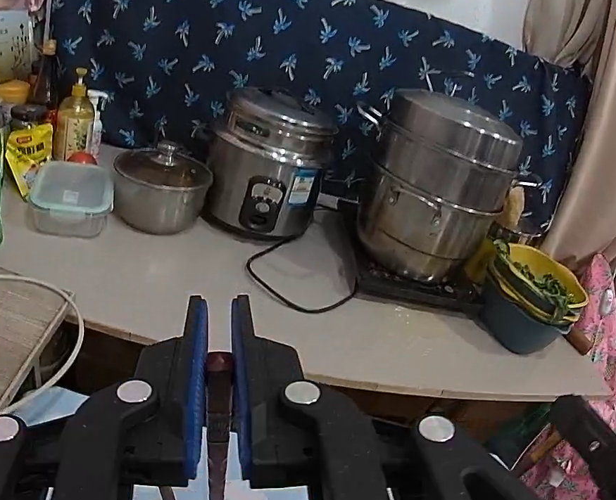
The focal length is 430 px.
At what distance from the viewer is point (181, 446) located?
68mm

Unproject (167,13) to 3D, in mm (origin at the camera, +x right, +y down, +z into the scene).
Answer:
(-307, -547, 852)

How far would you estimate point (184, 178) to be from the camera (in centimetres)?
74.3

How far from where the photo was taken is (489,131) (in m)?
0.666

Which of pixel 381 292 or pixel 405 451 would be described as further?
pixel 381 292

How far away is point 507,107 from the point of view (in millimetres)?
1022

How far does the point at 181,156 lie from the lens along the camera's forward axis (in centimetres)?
77.4

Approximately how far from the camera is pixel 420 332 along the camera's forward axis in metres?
0.756

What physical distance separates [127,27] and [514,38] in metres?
1.057

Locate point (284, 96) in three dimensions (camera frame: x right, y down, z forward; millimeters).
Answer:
(-41, -312, 846)

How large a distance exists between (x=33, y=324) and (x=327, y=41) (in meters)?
0.830

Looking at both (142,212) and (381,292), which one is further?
(381,292)

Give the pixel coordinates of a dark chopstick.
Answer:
(217, 449)

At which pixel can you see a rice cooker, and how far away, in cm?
(270, 167), 76.5 cm

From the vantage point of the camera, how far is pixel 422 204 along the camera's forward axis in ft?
2.385

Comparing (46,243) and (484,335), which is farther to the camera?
(484,335)

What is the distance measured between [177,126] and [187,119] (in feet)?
0.120

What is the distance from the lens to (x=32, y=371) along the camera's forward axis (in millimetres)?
408

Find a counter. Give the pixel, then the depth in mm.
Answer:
(175,293), 639 mm

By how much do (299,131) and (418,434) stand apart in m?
0.732
